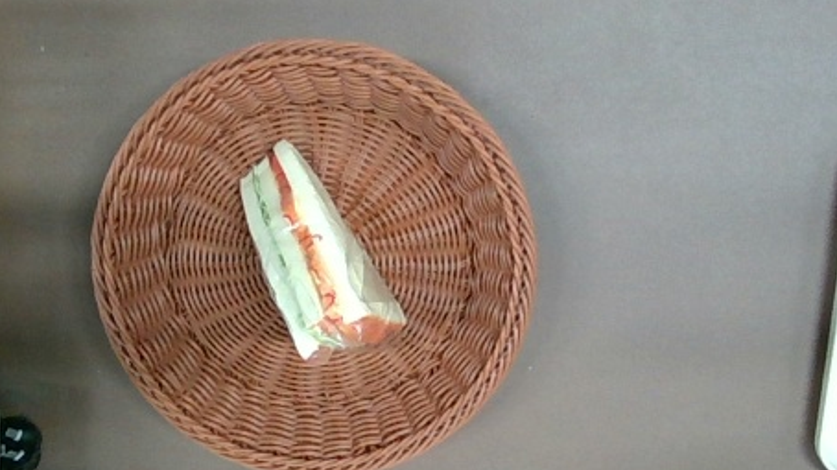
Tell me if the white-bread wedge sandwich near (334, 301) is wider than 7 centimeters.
No.

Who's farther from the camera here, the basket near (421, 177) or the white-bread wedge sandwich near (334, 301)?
The basket.

